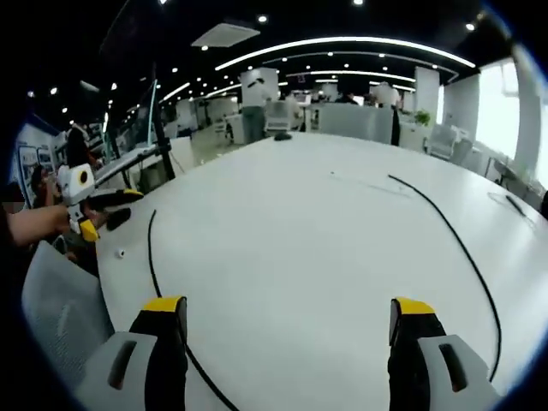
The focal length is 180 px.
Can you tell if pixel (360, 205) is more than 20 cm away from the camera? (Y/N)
Y
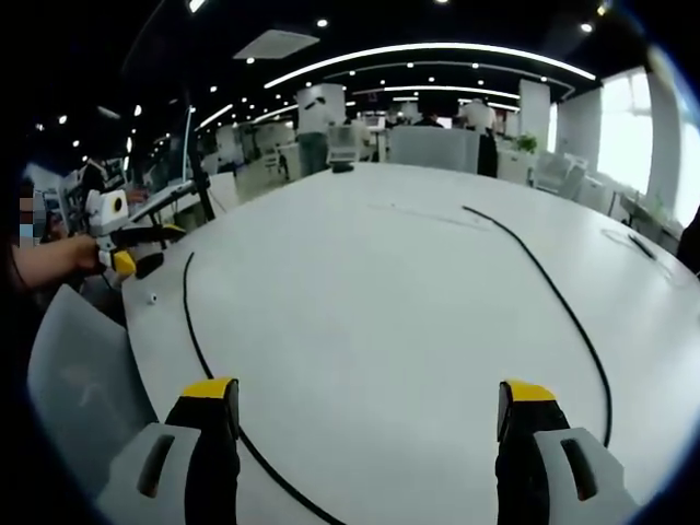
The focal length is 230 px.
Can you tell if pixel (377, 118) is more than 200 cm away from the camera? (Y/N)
Y
